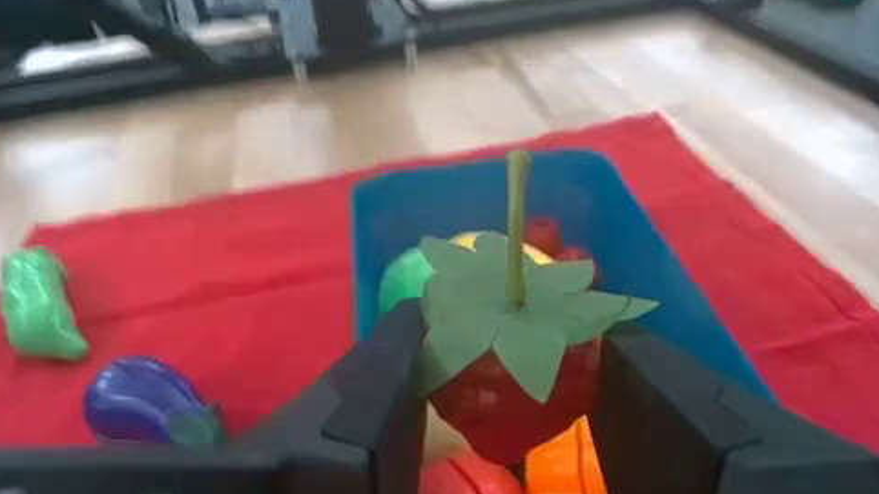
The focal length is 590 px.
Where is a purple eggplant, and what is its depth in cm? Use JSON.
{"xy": [144, 407], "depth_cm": 24.1}
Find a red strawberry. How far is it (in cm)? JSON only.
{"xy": [542, 228], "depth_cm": 30.1}
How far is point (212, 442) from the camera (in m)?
0.231
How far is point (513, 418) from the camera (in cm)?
8.8
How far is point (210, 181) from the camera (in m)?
0.421
